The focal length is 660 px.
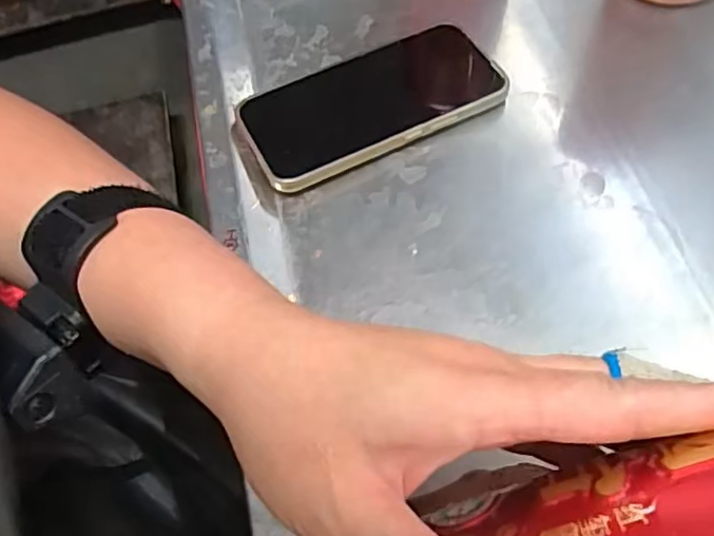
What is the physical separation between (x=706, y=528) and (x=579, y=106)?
0.952 feet

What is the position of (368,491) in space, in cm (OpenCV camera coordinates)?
(0.3, 6.0, 17.6)

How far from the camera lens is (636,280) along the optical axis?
0.336 meters

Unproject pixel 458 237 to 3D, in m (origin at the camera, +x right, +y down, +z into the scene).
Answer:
(0.055, -0.016, 0.356)

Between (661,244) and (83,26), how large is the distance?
1.350 metres

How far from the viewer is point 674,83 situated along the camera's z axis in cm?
40.4

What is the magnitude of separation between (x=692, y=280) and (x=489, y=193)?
4.46 inches

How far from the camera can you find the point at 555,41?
17.13 inches

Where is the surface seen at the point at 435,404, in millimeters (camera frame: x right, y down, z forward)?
(21, 37, 176)

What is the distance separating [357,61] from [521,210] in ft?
0.478

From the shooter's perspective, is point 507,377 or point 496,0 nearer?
point 507,377

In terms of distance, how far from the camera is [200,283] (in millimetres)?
224

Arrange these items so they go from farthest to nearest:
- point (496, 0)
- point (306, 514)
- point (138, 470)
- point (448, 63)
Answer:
point (496, 0) > point (448, 63) > point (138, 470) > point (306, 514)

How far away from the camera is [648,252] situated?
345 millimetres

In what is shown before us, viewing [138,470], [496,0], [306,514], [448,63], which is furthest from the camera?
[496,0]

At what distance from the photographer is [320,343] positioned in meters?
0.195

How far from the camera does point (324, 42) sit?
0.438 m

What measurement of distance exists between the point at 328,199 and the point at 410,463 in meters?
0.221

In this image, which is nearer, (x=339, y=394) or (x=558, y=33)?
(x=339, y=394)

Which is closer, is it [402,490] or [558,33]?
[402,490]

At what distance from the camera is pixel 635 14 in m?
0.436

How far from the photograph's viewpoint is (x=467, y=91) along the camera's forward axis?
1.281 ft

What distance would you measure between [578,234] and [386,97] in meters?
0.140
